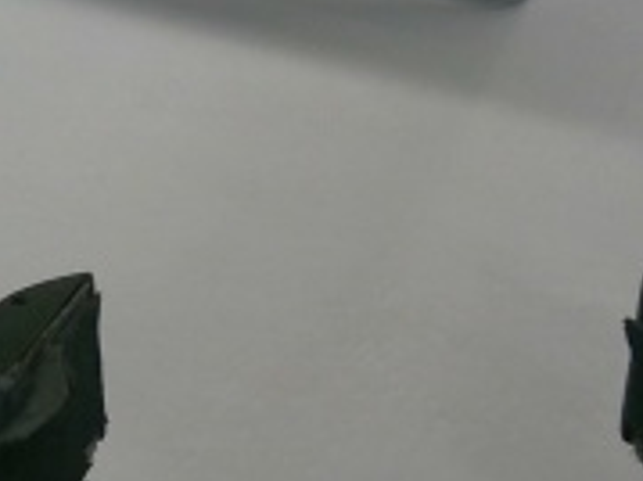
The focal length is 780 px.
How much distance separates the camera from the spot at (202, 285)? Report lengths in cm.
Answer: Approximately 20.4cm.
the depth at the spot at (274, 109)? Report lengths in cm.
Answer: Approximately 23.4cm.
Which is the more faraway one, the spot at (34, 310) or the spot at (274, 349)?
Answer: The spot at (274, 349).
